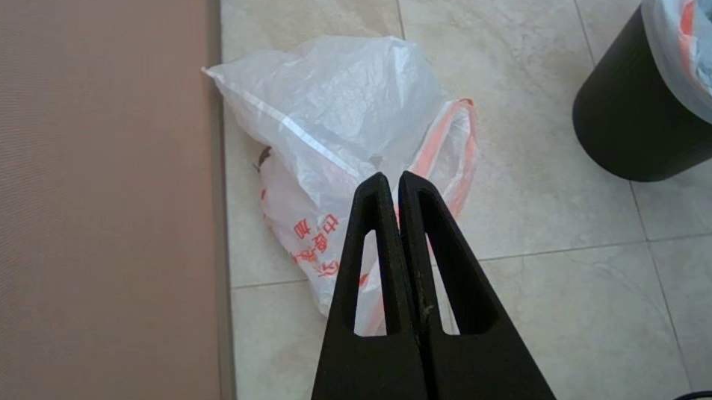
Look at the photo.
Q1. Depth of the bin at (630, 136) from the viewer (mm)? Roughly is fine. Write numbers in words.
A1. six hundred forty-three millimetres

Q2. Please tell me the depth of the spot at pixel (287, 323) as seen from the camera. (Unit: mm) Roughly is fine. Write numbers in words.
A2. six hundred thirty-six millimetres

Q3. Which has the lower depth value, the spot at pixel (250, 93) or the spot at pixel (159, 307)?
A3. the spot at pixel (159, 307)

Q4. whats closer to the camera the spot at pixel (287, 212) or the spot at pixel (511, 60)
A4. the spot at pixel (287, 212)

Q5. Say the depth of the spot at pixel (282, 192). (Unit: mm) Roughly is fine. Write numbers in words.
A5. five hundred sixty millimetres

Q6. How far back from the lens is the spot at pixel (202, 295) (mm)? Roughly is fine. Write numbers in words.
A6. five hundred forty-four millimetres

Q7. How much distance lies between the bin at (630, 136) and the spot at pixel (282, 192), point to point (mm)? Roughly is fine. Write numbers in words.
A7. four hundred fifty-nine millimetres

